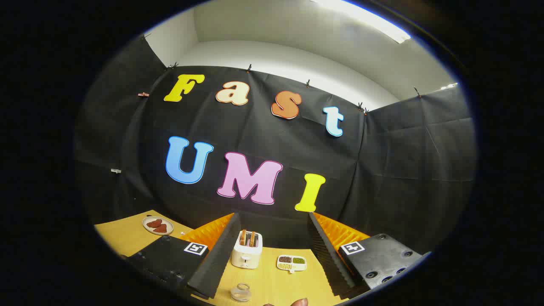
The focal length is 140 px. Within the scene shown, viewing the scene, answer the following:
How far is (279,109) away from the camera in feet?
2.768

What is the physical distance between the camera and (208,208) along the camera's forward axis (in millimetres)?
706

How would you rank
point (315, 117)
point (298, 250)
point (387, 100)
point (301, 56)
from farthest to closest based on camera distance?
point (387, 100)
point (301, 56)
point (315, 117)
point (298, 250)

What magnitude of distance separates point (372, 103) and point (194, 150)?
1.878 metres

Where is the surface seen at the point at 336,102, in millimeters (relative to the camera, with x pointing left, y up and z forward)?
(-476, 504, 940)

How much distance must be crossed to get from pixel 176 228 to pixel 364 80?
2637mm

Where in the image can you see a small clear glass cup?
[241, 292]

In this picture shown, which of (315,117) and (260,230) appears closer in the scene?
(260,230)

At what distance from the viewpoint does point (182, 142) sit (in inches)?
28.41

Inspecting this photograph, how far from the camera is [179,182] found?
2.282ft

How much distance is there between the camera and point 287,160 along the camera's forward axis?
0.809 m

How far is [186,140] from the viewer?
726 mm

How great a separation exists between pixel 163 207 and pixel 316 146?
45.23 inches

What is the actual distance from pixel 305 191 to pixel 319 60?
5.576 ft

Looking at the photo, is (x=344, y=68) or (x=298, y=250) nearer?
(x=298, y=250)

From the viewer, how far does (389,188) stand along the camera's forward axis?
635mm

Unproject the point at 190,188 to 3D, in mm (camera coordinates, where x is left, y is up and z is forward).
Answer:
(513, -202, 703)

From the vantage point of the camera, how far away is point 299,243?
2.508ft
